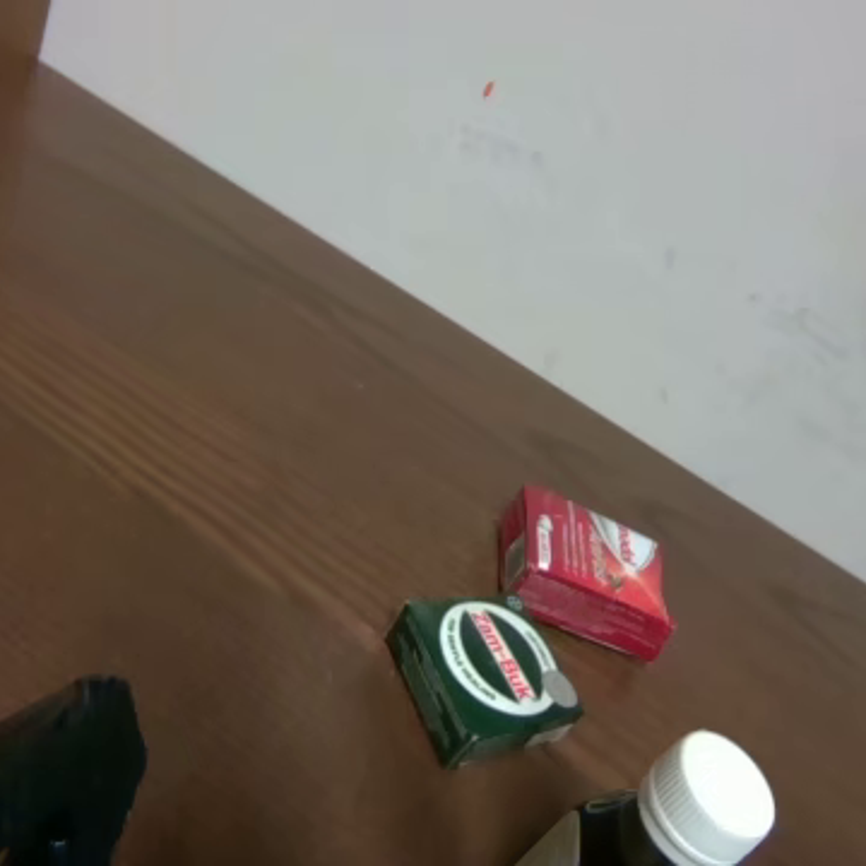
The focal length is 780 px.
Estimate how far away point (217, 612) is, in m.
0.304
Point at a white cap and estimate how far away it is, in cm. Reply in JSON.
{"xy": [708, 802], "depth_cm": 19.2}
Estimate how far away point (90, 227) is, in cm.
48.3
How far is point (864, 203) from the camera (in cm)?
52.8
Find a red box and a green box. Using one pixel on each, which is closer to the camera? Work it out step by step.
Red box: at (578, 564), depth ~ 38.4 cm
Green box: at (494, 694), depth ~ 30.2 cm
Compare the depths: 30.2 < 38.4
Answer: green box
